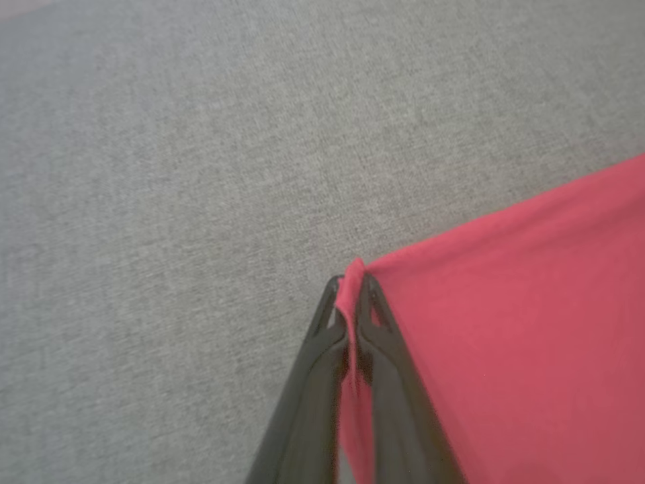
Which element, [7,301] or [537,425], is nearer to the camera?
[537,425]

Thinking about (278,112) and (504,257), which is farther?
(278,112)

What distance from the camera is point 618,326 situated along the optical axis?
95mm

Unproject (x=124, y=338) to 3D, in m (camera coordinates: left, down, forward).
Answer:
(0.067, 0.033, 0.115)

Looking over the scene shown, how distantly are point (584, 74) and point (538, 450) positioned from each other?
0.481 ft

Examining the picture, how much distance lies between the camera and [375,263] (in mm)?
110

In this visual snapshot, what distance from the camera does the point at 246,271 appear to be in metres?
0.117

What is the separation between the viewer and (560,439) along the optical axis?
88 millimetres

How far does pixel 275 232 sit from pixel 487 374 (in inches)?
3.34

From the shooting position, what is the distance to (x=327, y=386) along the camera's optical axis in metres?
0.066

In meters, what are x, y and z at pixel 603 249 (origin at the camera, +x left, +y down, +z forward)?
(-0.097, 0.002, 0.103)

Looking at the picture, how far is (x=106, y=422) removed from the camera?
0.107m

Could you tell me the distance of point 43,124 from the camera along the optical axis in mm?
152

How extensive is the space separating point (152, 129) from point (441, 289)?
0.131 metres

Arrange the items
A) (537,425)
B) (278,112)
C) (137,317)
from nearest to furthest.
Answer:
(537,425) < (137,317) < (278,112)

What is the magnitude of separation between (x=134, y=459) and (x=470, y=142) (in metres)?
0.160

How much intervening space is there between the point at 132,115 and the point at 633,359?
0.684ft

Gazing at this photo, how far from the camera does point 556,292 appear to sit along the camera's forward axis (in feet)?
0.331

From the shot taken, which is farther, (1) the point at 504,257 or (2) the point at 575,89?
(2) the point at 575,89

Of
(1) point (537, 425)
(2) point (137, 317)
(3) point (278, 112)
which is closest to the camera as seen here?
(1) point (537, 425)

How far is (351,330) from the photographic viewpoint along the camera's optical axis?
81 mm

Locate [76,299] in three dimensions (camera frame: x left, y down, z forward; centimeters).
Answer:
(8.7, 2.1, 12.1)

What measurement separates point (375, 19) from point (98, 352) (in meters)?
0.176
